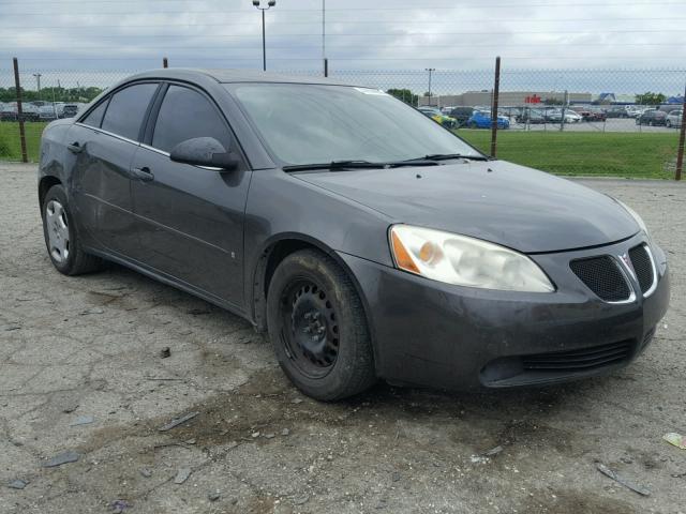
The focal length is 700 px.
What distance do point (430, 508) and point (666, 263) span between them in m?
1.80

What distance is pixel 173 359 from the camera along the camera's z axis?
374 cm

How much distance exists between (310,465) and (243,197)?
4.51 ft

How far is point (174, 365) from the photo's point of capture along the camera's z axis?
3.65 meters

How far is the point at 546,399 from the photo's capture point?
128 inches

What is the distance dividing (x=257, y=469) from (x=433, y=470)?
26.0 inches

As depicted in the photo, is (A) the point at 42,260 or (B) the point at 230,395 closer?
(B) the point at 230,395

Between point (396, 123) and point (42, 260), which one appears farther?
point (42, 260)

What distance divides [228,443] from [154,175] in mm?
1833

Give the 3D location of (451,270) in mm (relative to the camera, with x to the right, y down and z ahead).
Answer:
(420, 52, 2707)

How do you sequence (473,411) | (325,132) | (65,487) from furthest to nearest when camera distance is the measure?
(325,132) → (473,411) → (65,487)

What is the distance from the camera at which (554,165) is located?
14.2 m

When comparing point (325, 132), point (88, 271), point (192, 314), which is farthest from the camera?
point (88, 271)

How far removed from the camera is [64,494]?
2473 mm

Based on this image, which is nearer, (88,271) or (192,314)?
(192,314)

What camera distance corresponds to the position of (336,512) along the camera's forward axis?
2371mm

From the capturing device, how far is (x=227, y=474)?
102 inches

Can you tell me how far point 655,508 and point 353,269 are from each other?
139cm

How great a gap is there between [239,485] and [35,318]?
97.1 inches

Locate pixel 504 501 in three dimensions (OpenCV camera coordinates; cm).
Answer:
(56, 85, 244)

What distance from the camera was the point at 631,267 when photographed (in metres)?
2.96

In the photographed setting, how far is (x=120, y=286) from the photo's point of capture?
5117mm

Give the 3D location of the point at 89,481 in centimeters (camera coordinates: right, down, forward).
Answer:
(-92, 82, 255)
